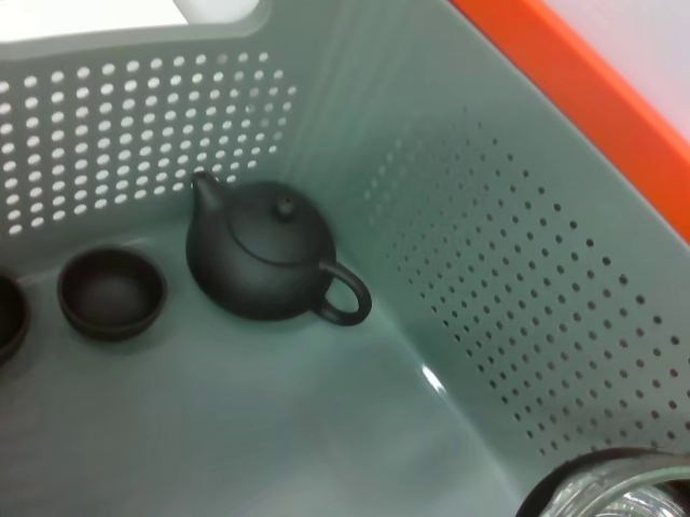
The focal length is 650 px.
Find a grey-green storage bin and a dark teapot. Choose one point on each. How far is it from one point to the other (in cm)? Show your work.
Grey-green storage bin: pixel (519, 345), depth ≈ 32.2 cm
Dark teapot: pixel (260, 241), depth ≈ 32.3 cm
Difference across the image ≈ 13.7 cm
Depth difference = 32.3 - 32.2 = 0.1 cm
Distance = √(difference across the image² + depth difference²) = √(13.7² + 0.1²) = 13.7 cm
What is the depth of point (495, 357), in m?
0.337
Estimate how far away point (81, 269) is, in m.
0.317
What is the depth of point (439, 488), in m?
0.337
